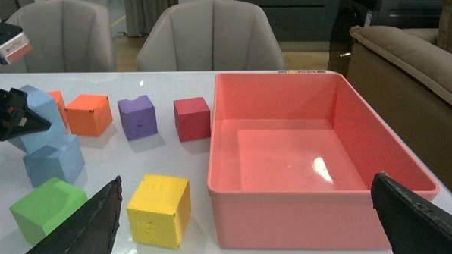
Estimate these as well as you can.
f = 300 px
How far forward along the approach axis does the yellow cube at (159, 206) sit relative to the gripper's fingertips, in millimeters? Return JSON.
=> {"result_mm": 175}
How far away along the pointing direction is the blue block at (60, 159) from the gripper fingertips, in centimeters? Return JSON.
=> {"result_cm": 27.3}
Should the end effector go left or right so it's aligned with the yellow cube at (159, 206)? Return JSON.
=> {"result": "left"}
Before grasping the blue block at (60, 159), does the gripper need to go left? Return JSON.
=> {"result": true}
